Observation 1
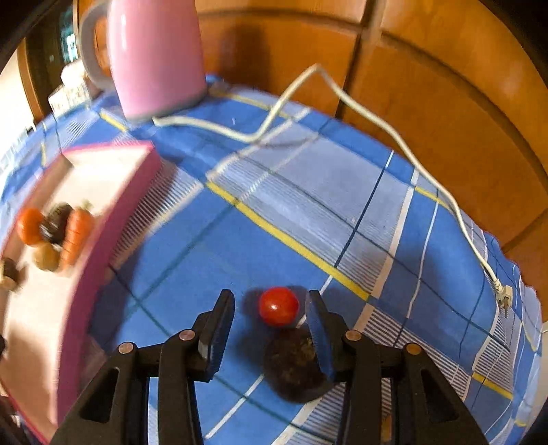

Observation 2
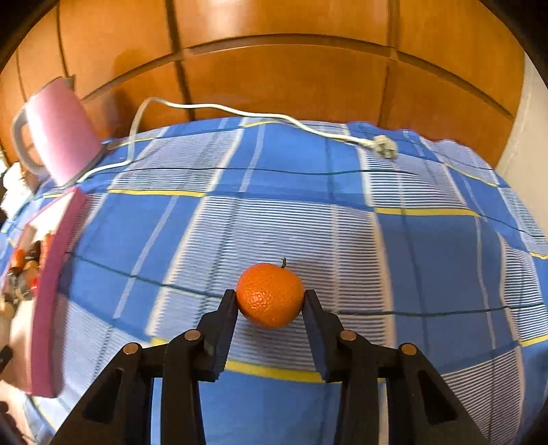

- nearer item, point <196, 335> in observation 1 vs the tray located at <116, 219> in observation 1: point <196, 335> in observation 1
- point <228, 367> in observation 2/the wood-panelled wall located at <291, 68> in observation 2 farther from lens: the wood-panelled wall located at <291, 68> in observation 2
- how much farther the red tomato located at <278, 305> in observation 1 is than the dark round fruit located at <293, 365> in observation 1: 0.023 m
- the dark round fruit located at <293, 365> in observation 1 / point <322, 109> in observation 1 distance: 0.339 m
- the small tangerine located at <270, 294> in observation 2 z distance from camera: 0.104 m
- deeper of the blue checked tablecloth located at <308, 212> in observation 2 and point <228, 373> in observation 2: the blue checked tablecloth located at <308, 212> in observation 2
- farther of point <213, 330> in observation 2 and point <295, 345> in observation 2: point <295, 345> in observation 2
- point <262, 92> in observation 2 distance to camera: 0.321 m
